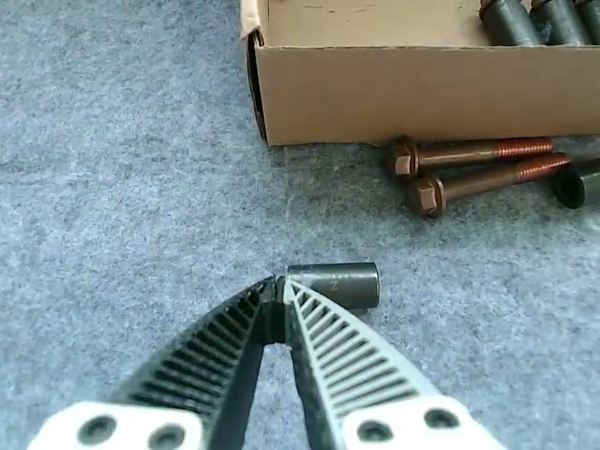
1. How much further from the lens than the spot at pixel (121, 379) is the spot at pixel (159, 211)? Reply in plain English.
Subtracting the depth of the spot at pixel (121, 379) from that of the spot at pixel (159, 211) gives 1.0 inches.
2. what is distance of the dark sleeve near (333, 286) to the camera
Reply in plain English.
The dark sleeve near (333, 286) has a depth from the camera of 6.2 inches.
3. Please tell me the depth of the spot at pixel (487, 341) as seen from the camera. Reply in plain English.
The spot at pixel (487, 341) sits 6.4 inches from the camera.
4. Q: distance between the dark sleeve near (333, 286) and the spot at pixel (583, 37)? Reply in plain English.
Going straight from the dark sleeve near (333, 286) to the spot at pixel (583, 37) covers 6.6 inches.
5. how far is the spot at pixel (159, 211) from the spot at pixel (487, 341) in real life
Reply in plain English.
The Euclidean distance from the spot at pixel (487, 341) to the spot at pixel (159, 211) measures 5.6 inches.
